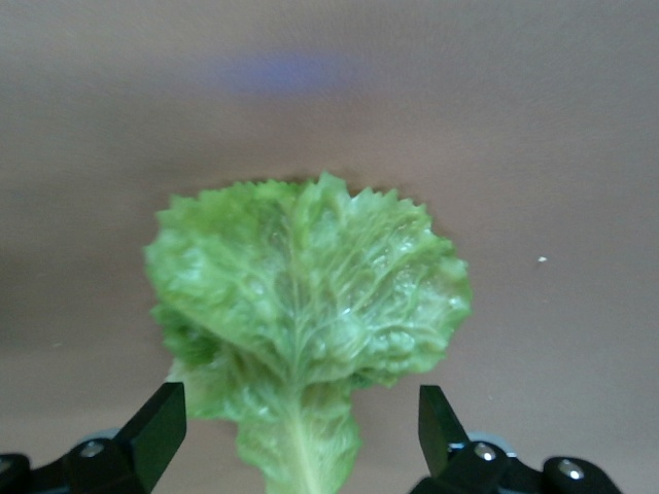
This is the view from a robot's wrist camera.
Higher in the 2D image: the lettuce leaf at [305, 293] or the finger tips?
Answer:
the lettuce leaf at [305, 293]
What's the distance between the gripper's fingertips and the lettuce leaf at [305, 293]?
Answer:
about 5.3 cm
